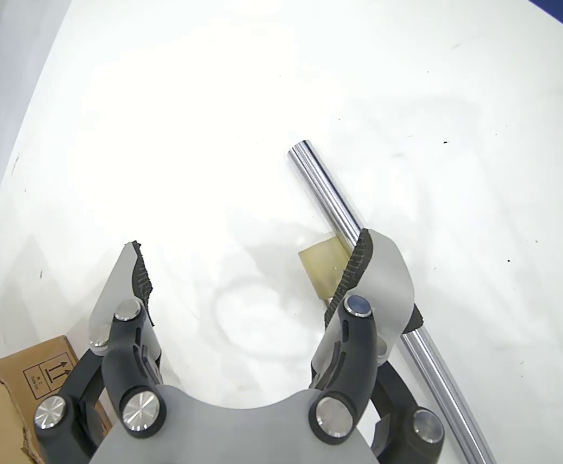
Say which is nearer to the lens: the surface at (x=41, y=348) or the polished metal rod @ (x=325, y=196).
Answer: That would be the polished metal rod @ (x=325, y=196).
Say which is nearer to the lens: the small yellowish block @ (x=322, y=268) or the surface at (x=128, y=108).
Answer: That would be the small yellowish block @ (x=322, y=268).
Say which is nearer to the lens: the surface at (x=261, y=343) or the surface at (x=87, y=286).
Answer: That would be the surface at (x=261, y=343).
Say which is nearer to the lens: the surface at (x=88, y=76) or the surface at (x=481, y=37).
Answer: That would be the surface at (x=481, y=37).
I want to know how far the surface at (x=418, y=139) is from the camera.
Answer: About 0.148 metres.
